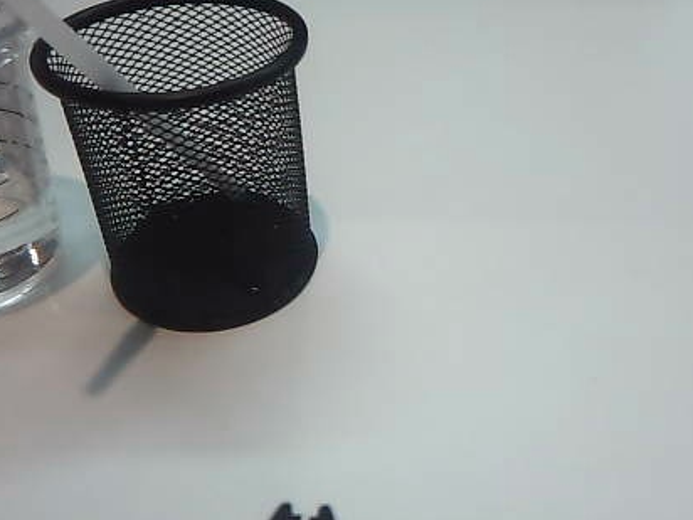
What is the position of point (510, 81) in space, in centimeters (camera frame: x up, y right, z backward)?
(10.5, 9.6, -44.2)

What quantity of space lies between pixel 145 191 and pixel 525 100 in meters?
0.245

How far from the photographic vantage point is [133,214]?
0.267 metres

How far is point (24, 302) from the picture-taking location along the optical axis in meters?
0.307

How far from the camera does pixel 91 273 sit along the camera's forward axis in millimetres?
320

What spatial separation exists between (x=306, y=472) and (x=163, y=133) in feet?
0.379

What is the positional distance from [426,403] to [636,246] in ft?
0.416

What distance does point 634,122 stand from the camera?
0.403 meters

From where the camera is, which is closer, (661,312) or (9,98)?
(9,98)

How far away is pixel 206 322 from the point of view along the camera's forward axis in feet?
0.953

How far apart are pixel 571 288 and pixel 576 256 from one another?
0.068ft

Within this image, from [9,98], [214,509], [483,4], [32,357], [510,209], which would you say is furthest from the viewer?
[483,4]

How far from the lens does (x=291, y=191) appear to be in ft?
0.946

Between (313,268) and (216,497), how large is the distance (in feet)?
0.353

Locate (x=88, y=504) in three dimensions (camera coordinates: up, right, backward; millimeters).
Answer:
(-74, -78, -238)

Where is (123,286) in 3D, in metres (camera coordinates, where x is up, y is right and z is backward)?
(-0.010, -0.087, -0.303)

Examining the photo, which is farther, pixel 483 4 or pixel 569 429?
pixel 483 4

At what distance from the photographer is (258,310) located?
0.295m

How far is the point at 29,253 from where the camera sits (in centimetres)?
30.2

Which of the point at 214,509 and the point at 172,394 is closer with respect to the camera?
the point at 214,509

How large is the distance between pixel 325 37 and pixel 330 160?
0.482 feet

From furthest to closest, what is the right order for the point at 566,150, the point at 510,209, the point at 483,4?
the point at 483,4 > the point at 566,150 > the point at 510,209

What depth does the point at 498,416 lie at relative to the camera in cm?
25.7
